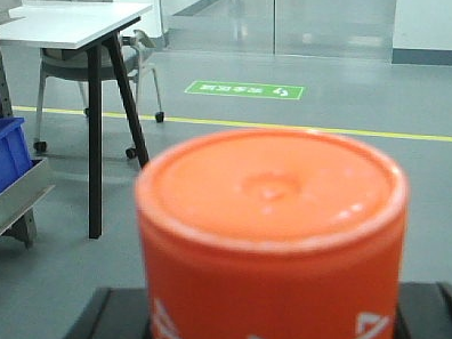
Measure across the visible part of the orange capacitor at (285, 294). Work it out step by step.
Actual size ~ 3.7 cm
Endpoints: (148, 294), (397, 294)
Size in the image = 397 - 148 = 249 px
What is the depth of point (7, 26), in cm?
191.0
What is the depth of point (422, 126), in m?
3.031
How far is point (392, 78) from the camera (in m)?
3.828
